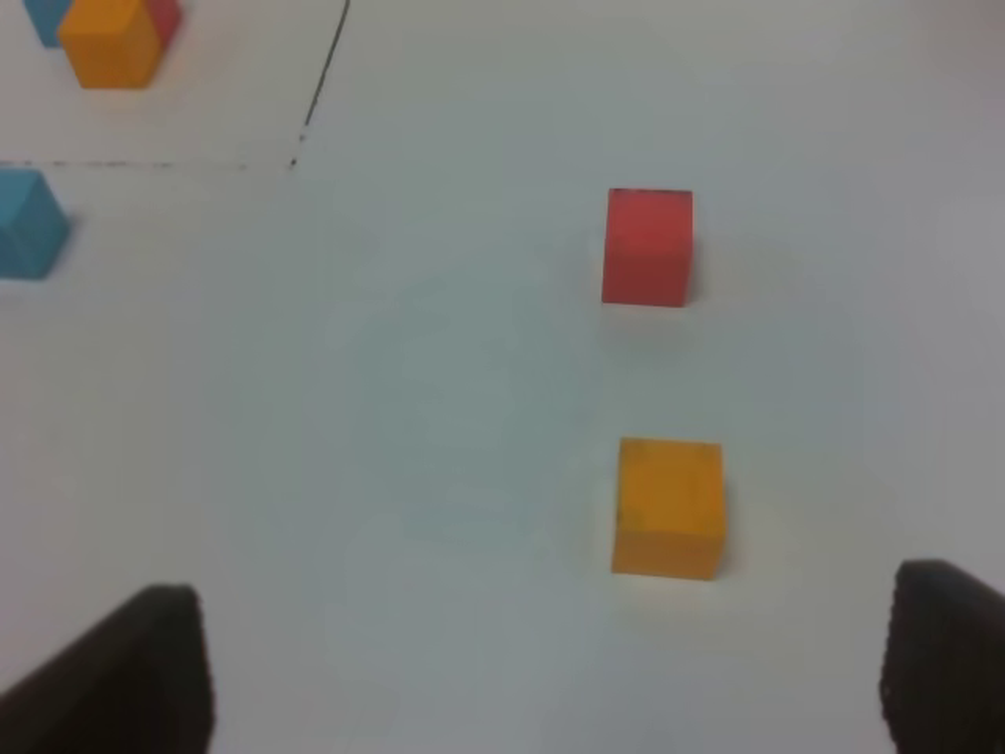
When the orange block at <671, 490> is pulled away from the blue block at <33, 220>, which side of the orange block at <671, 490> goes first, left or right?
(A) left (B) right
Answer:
(B) right
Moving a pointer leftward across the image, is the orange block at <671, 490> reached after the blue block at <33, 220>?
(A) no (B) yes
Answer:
(A) no
